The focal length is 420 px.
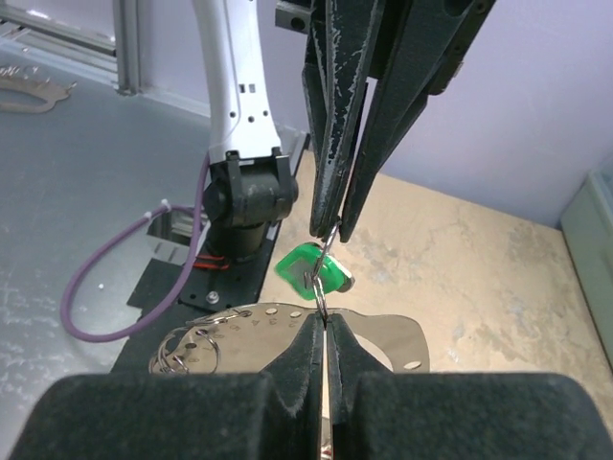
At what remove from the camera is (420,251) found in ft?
2.016

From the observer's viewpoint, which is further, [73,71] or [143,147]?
[73,71]

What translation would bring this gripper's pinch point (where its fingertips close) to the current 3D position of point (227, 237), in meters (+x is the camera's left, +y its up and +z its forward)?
(0.096, 0.020, 0.330)

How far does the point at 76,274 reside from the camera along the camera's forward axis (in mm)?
445

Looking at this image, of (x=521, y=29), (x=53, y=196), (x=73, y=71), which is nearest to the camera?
(x=53, y=196)

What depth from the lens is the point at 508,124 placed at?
0.664m

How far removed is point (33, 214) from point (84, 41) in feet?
1.375

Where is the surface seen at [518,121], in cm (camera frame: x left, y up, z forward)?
(-34.6, 17.7, 65.8)

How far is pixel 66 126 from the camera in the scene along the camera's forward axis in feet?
1.997

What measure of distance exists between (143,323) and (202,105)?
44.7 cm

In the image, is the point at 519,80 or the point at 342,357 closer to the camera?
the point at 342,357

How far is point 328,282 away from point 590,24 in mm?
625

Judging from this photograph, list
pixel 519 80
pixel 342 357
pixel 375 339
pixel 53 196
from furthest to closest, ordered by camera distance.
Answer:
pixel 519 80 > pixel 53 196 > pixel 375 339 > pixel 342 357

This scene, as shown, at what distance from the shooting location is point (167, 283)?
47.1 cm

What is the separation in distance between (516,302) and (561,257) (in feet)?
0.571

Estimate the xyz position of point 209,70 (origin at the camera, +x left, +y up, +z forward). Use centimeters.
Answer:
(9.3, 15.3, 40.6)

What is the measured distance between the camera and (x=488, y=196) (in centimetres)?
76.2

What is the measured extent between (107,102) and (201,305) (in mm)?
402

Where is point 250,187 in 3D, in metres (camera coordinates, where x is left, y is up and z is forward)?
(0.054, 0.041, 0.411)

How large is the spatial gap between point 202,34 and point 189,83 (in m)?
0.330

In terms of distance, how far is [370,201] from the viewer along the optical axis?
0.665 meters

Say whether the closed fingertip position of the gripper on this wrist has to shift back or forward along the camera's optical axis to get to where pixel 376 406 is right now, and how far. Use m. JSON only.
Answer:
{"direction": "back", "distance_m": 0.110}

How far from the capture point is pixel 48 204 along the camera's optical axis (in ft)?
1.665

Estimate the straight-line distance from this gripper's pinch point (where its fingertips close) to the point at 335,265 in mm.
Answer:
17

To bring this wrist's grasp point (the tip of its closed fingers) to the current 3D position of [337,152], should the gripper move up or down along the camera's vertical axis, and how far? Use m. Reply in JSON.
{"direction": "up", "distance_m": 0.052}

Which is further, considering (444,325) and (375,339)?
(444,325)

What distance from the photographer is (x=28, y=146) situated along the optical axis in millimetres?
564
